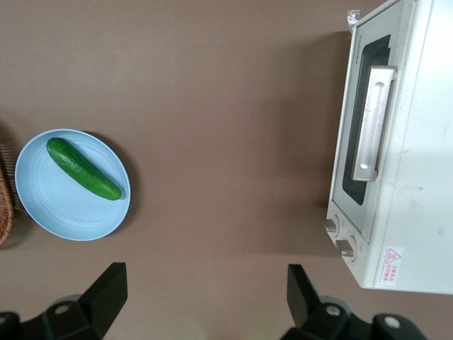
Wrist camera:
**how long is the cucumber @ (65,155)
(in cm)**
approx. 15.9 cm

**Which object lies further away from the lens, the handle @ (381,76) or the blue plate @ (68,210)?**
the blue plate

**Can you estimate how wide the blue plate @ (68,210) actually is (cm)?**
approx. 22.7 cm

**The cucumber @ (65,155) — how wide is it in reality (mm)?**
approx. 42 mm

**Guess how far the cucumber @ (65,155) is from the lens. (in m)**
approx. 0.496 m

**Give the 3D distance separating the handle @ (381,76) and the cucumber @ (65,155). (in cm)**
approx. 51.5 cm

